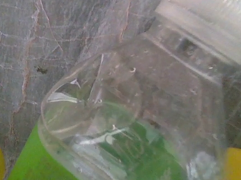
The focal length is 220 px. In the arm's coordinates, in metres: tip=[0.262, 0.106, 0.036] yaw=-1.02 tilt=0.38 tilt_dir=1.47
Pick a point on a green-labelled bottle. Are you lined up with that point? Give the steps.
Green-labelled bottle: at (136, 128)
Spot straight below the gripper: (111, 157)
Offset right in the image ≈ 0.009 m
Offset up in the image ≈ 0.013 m
Image right, in the arm's axes = (cos(yaw), sin(yaw)) = (cos(-1.02), sin(-1.02)) = (0.523, -0.852)
Image up, in the arm's axes = (-sin(yaw), cos(yaw)) = (0.852, 0.523)
Move = offset right × image right + offset up × image up = 0.009 × (0.523, -0.852) + 0.013 × (0.852, 0.523) = (0.016, -0.001) m
Target = tip + move = (0.262, 0.106) + (0.016, -0.001) = (0.278, 0.105) m
Length of the move = √(0.016² + (-0.001)²) = 0.016 m
Lined up (within 0.02 m)? 0.016 < 0.02, so yes
